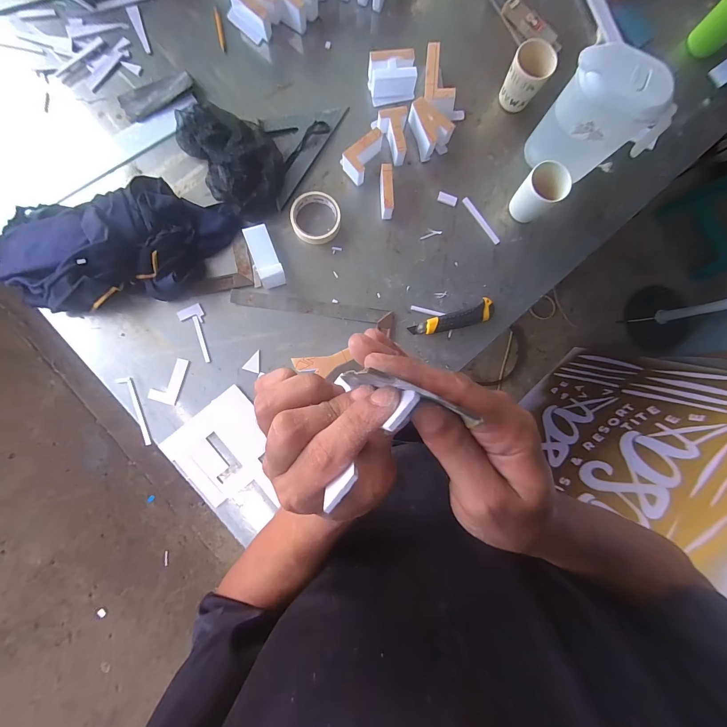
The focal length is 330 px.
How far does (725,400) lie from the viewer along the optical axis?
89.4cm

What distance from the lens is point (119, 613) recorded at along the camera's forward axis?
133.9cm

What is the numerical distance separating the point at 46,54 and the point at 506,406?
1.003 meters

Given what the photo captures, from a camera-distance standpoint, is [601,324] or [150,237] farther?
[601,324]

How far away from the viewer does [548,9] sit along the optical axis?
76.0 centimetres

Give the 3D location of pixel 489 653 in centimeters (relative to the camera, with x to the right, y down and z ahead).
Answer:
(7.5, 17.1, 19.6)

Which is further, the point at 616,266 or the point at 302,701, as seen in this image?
the point at 616,266

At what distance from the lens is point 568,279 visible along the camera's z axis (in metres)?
1.479

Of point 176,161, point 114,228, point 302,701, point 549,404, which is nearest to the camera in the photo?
point 302,701

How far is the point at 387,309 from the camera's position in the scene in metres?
0.629

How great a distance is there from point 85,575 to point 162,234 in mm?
1567

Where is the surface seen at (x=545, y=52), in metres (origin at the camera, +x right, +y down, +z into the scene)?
(0.323, -0.552, 0.589)

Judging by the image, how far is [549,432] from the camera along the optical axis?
3.987ft

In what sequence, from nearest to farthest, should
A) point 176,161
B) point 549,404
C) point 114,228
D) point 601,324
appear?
point 114,228 → point 176,161 → point 549,404 → point 601,324

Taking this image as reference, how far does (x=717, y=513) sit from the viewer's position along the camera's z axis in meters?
0.778

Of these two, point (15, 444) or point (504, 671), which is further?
point (15, 444)

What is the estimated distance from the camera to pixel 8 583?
1.356 metres

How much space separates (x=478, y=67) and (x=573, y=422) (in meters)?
1.079

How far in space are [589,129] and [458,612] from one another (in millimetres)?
715

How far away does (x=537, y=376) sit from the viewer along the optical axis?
1457 mm

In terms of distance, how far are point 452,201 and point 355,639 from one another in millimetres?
691

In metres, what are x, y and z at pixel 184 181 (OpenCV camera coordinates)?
(-0.338, -0.343, 0.624)

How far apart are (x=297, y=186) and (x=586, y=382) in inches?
49.15
